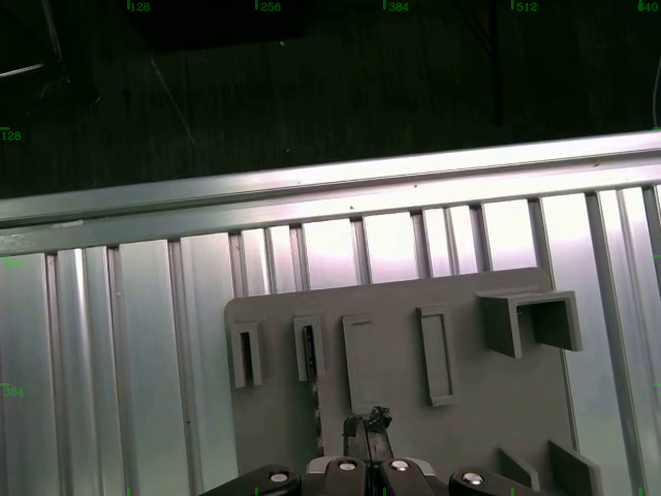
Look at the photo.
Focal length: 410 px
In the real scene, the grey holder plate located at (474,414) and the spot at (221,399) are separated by 158 millimeters, point to point.
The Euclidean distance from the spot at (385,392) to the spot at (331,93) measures 987 millimeters.
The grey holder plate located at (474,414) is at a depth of 253 millimeters.
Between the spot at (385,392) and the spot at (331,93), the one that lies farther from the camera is the spot at (331,93).
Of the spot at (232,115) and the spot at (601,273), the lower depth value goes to the spot at (601,273).
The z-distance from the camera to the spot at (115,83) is 1078 millimeters.
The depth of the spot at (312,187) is 265 millimeters.
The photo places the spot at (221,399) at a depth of 256 millimeters.
